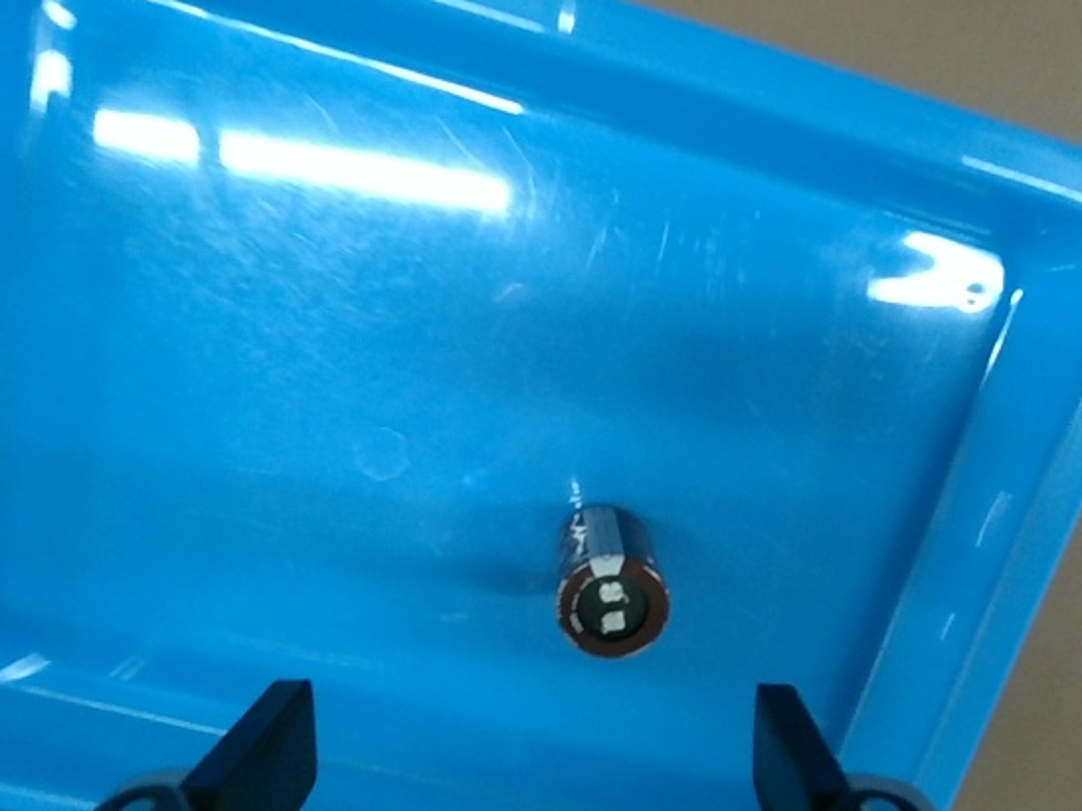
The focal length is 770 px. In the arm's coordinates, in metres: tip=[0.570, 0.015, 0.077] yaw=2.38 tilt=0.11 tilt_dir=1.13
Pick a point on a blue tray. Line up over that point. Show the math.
Blue tray: at (353, 268)
Going straight down, the gripper lands at: (540, 585)
Offset right in the picture ~ -0.051 m
Offset up in the picture ~ 0.100 m
Picture right, in the arm's axes = (cos(yaw), sin(yaw)) = (cos(2.38), sin(2.38)) = (-0.724, 0.690)
Picture up, in the arm's axes = (-sin(yaw), cos(yaw)) = (-0.690, -0.724)
Move = offset right * picture right + offset up * picture up = -0.051 * (-0.724, 0.690) + 0.100 * (-0.690, -0.724) = (-0.032, -0.108) m
Goal = tip + move = (0.570, 0.015) + (-0.032, -0.108) = (0.538, -0.093) m
Length of the move = sqrt((-0.032)**2 + (-0.108)**2) = 0.113 m
Lined up already (within 0.02 m)? 0.113 >= 0.02, so no
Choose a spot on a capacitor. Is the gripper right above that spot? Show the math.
Capacitor: at (612, 594)
Going straight down, the gripper lands at: (540, 585)
Offset right in the picture ~ 0.020 m
Offset up in the picture ~ 0.014 m
Picture right, in the arm's axes = (cos(yaw), sin(yaw)) = (cos(2.38), sin(2.38)) = (-0.724, 0.690)
Picture up, in the arm's axes = (-sin(yaw), cos(yaw)) = (-0.690, -0.724)
Move = offset right * picture right + offset up * picture up = 0.020 * (-0.724, 0.690) + 0.014 * (-0.690, -0.724) = (-0.024, 0.004) m
Goal = tip + move = (0.570, 0.015) + (-0.024, 0.004) = (0.546, 0.019) m
Length of the move = sqrt((-0.024)**2 + 0.004**2) = 0.024 m
Lined up (within 0.02 m)? 0.024 >= 0.02, so no
